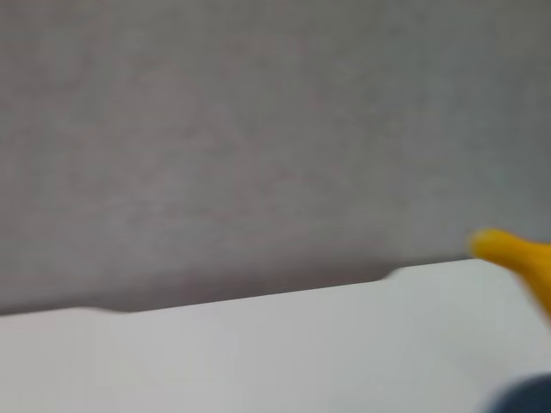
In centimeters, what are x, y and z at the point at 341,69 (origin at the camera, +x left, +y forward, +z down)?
(-7.4, 54.5, -14.5)

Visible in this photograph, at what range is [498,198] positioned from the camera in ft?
2.184

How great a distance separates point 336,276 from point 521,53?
0.331m

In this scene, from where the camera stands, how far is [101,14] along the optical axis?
462mm

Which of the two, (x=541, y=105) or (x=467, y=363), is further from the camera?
(x=541, y=105)

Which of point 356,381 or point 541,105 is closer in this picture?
point 356,381

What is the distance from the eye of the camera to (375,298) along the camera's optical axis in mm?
594

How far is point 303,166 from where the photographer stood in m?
0.582

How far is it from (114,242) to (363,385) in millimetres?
289

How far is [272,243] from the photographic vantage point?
2.009 feet

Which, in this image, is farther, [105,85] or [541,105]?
[541,105]

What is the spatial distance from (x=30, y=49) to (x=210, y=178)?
20.4 centimetres

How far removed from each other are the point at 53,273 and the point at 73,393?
0.151m

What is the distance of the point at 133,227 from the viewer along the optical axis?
554 mm

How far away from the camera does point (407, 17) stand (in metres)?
0.536

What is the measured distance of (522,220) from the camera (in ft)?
2.265

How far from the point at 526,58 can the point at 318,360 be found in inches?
15.94

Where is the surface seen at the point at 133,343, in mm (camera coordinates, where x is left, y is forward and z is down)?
(129, 502, 129)

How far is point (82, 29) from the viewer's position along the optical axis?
1.520 feet

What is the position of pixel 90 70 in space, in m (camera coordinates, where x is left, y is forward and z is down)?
(0.162, 0.480, -0.125)

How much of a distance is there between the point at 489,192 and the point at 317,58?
290 mm
